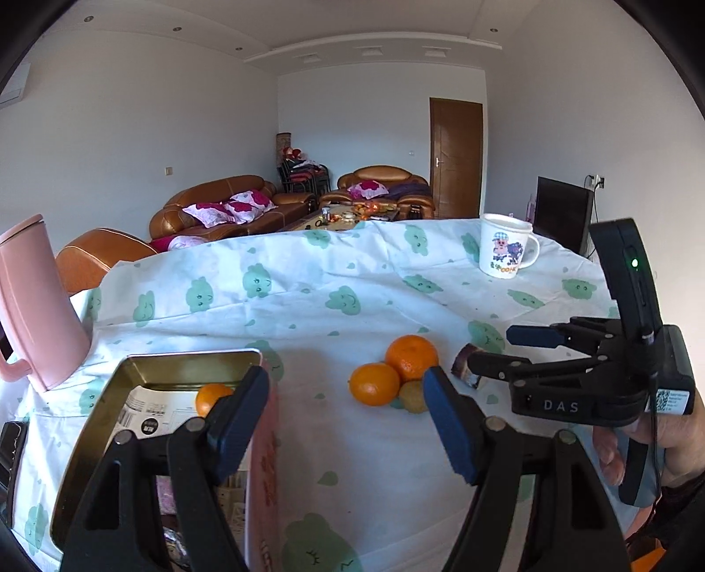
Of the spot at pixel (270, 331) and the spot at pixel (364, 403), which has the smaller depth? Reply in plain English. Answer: The closer one is the spot at pixel (364, 403).
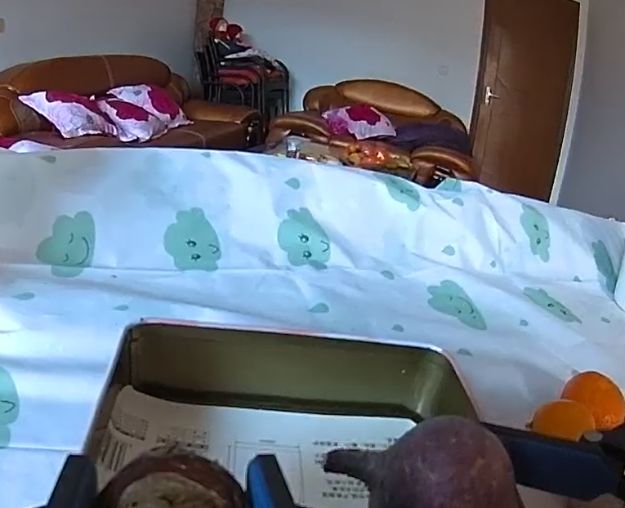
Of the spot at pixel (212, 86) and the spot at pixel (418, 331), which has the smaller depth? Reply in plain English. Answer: The closer one is the spot at pixel (418, 331).
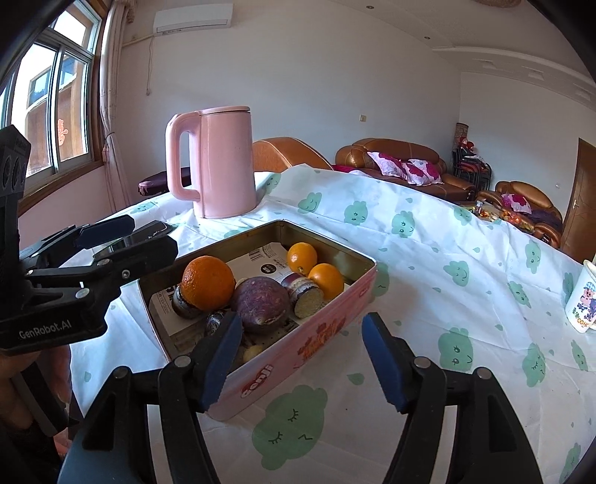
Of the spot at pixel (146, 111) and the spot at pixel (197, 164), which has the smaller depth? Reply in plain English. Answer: The closer one is the spot at pixel (197, 164).
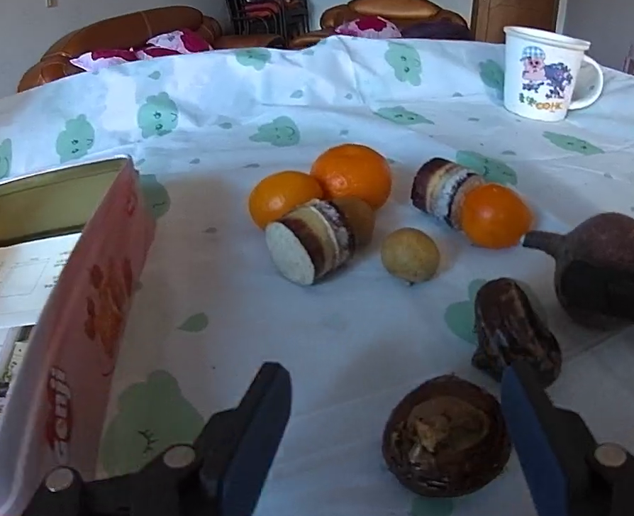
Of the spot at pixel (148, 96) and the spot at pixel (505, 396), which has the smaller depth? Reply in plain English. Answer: The closer one is the spot at pixel (505, 396).
